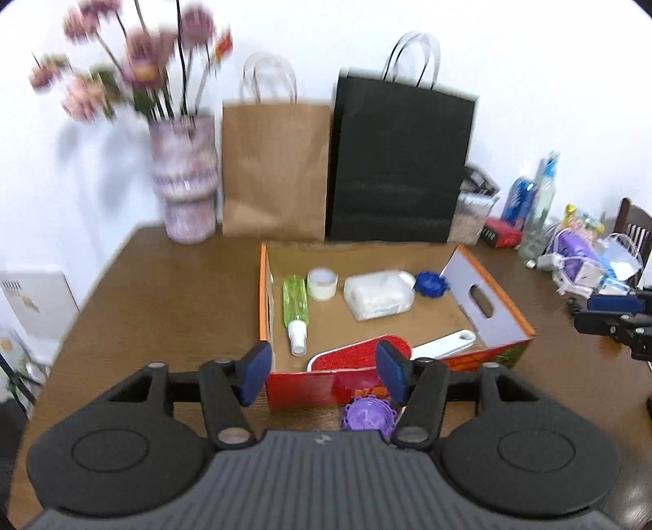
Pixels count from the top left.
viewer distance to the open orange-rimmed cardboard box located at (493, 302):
39.1 centimeters
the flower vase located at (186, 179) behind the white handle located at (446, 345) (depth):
11.0 centimeters
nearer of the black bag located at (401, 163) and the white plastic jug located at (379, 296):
the white plastic jug
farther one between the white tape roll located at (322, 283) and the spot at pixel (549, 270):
the spot at pixel (549, 270)
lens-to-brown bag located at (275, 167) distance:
53.7 centimeters
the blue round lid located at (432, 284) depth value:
47.2 centimeters
